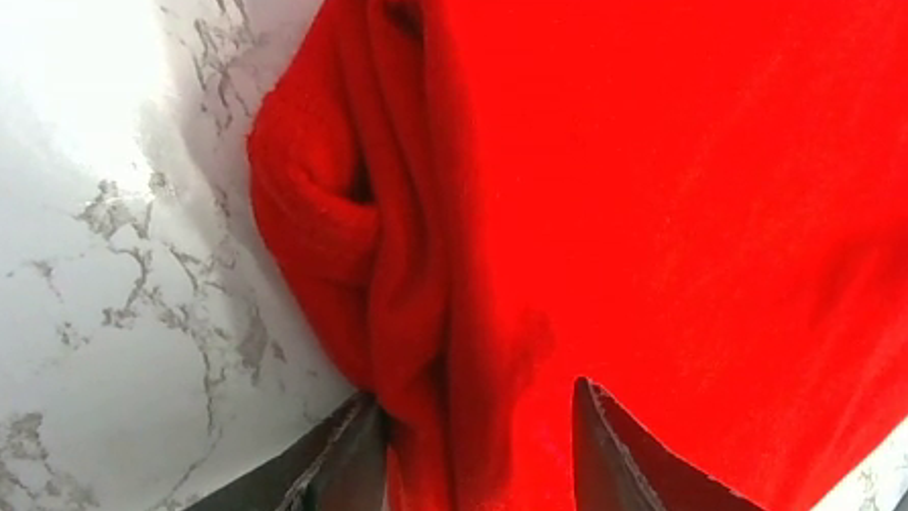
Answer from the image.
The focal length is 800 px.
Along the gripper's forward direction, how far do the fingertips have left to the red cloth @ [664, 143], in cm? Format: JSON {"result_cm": 3.9}
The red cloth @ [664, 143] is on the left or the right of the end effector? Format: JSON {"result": "right"}
